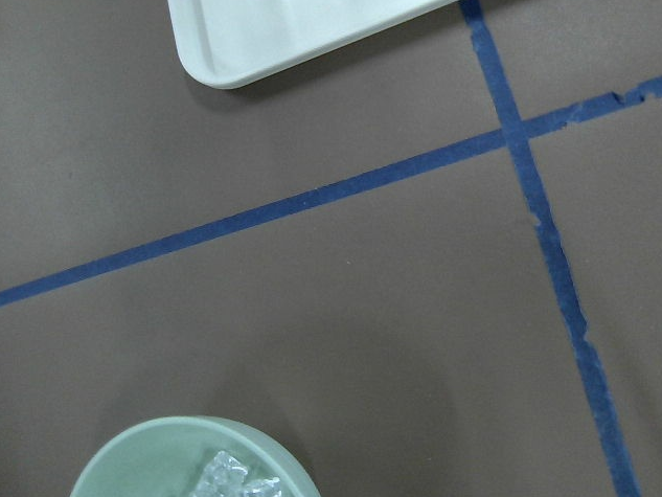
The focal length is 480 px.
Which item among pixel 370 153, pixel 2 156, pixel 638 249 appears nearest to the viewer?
pixel 638 249

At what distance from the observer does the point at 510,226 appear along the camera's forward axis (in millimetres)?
238

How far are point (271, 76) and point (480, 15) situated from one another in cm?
11.9

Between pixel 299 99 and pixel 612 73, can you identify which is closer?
pixel 612 73

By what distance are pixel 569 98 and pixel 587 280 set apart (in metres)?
0.089

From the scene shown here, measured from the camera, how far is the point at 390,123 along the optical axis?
260mm

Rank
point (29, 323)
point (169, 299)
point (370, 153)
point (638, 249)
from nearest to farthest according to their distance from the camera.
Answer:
1. point (638, 249)
2. point (370, 153)
3. point (169, 299)
4. point (29, 323)

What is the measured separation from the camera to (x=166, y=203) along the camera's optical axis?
0.296 metres

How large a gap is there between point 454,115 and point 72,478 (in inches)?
12.20

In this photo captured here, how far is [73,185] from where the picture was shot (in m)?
0.318

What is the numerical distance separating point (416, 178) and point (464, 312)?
0.073m

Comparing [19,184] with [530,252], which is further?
[19,184]

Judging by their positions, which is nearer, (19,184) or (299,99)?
(299,99)

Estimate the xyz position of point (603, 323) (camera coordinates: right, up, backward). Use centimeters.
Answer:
(12.6, -3.5, -22.2)

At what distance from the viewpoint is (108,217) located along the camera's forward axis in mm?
308

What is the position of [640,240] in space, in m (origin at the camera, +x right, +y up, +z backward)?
(0.142, 0.004, -0.221)

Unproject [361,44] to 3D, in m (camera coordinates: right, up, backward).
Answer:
(0.017, 0.114, -0.269)

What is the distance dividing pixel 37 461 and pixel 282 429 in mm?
171

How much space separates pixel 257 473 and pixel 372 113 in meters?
0.200

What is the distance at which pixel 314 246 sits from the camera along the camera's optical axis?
0.873 ft

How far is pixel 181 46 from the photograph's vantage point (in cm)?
28.6

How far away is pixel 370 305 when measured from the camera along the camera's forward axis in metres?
0.254

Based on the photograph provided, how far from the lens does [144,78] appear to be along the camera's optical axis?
309mm
